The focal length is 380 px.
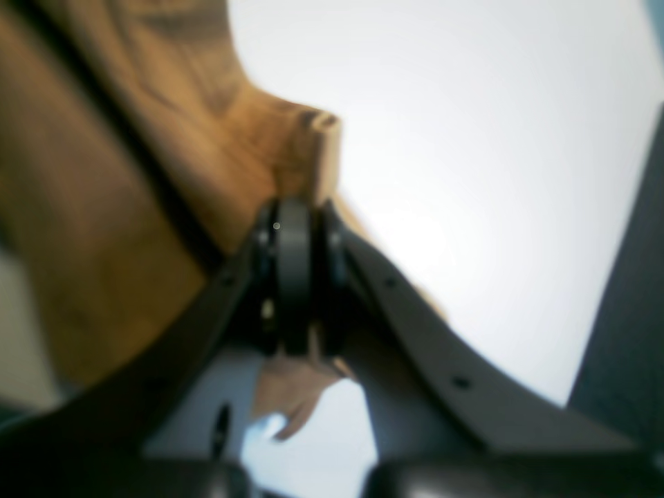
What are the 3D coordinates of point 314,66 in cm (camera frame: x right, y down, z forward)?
(-1.0, -10.0, 20.8)

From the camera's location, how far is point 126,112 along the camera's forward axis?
13.7 cm

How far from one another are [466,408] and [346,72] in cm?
20.9

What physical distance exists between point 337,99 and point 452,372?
0.623ft

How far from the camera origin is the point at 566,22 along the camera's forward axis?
383mm

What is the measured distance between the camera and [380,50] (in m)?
0.237

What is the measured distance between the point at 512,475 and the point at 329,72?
0.215 metres

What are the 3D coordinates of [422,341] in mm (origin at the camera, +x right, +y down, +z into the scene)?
(15, 16, 67)

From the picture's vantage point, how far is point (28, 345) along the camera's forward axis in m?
0.132

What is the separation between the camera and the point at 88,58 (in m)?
0.131

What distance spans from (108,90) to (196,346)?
0.119 meters

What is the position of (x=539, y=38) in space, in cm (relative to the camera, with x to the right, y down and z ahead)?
(18.5, -18.9, 35.0)

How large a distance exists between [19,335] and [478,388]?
0.512 feet

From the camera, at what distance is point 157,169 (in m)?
0.148

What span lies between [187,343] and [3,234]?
0.342 feet

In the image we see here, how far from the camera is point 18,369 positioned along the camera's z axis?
133 mm

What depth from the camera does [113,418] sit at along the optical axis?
48 mm

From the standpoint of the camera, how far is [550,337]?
1.267ft
